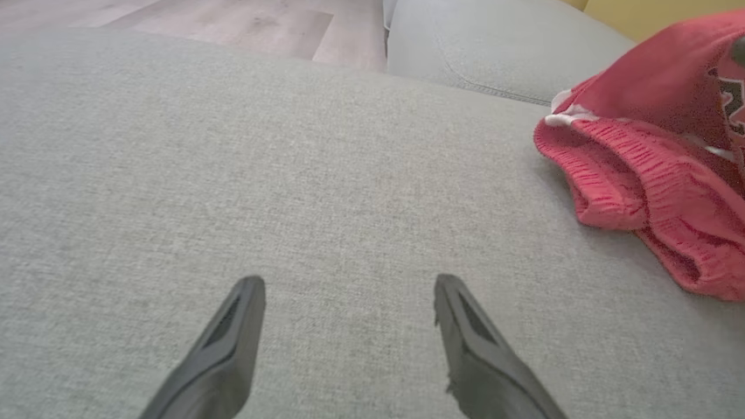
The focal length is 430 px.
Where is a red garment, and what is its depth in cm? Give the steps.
Pixel: (705, 184)
Endpoints: (696, 18), (734, 300)
Size in the image = √((734 - 696)² + (300 - 18)²) = 285 px
Real size ≈ 13.3 cm
Depth = focal length · real size / size in the image = 430 · 13.3 / 285 = 20.1 cm
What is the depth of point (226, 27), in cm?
168.3
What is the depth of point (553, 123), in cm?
24.6
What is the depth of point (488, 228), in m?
0.22
